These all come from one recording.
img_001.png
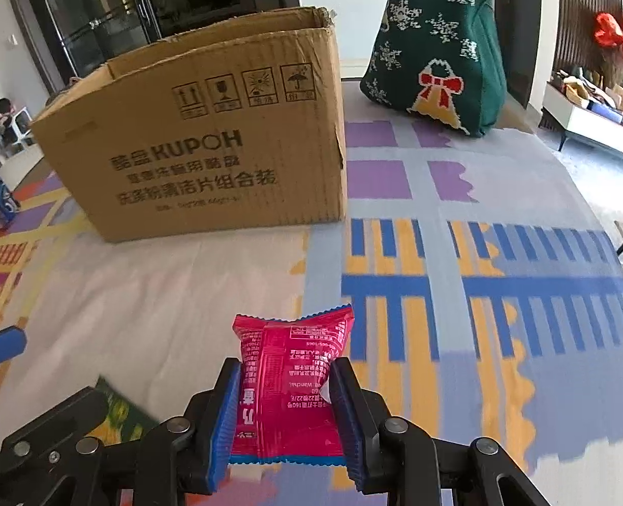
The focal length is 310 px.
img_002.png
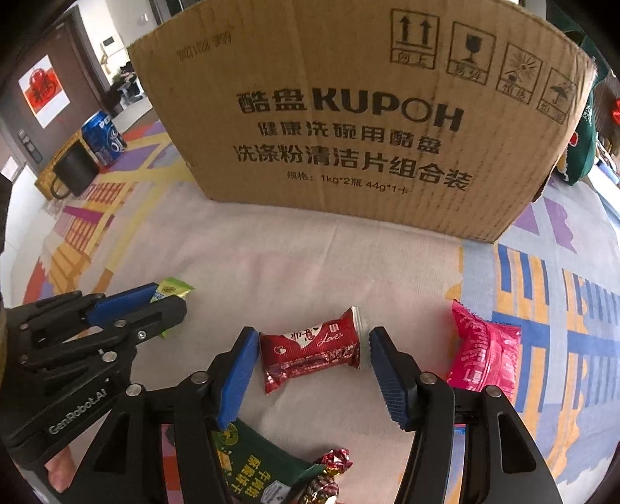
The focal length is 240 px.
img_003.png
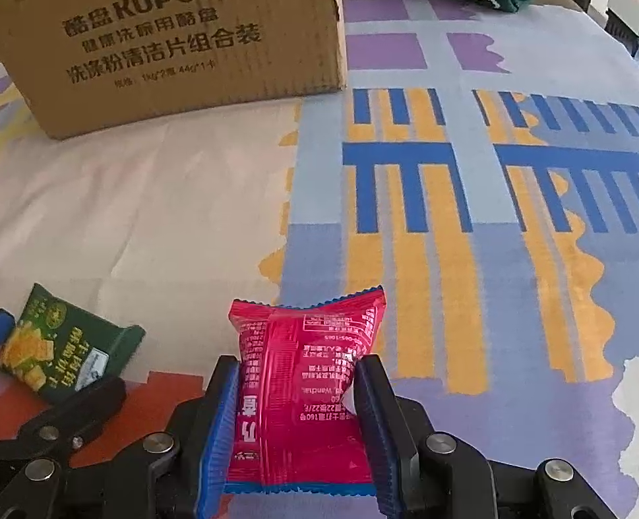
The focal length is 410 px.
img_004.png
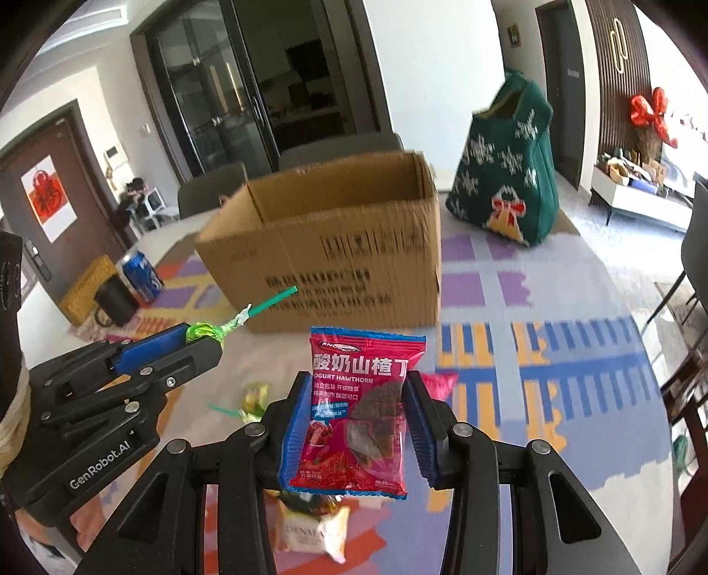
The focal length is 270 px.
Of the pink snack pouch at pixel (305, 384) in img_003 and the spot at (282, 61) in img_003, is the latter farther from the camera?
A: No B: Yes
B
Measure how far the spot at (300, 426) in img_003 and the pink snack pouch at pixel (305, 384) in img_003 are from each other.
0.5 inches
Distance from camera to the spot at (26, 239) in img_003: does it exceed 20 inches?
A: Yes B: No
B
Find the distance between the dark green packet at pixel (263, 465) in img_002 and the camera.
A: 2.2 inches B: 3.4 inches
B
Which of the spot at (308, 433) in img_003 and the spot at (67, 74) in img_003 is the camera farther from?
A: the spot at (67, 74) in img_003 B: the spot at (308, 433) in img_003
A
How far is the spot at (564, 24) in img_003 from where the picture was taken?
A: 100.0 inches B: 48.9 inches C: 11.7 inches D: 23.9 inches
C
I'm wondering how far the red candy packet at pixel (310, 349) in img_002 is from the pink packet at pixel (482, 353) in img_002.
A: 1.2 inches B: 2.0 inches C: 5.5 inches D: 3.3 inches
D
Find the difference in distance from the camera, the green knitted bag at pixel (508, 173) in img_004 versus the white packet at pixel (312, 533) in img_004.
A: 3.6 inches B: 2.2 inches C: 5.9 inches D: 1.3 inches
C
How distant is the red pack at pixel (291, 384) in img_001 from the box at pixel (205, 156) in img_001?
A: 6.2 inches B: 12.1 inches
A
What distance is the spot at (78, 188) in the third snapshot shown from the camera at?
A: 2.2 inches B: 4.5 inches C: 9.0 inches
C
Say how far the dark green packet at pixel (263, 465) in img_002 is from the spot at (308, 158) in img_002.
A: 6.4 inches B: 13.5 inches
A
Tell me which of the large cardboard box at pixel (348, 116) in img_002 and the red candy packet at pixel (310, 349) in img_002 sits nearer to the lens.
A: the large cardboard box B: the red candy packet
A
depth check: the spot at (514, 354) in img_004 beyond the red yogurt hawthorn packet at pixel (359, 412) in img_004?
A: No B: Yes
B
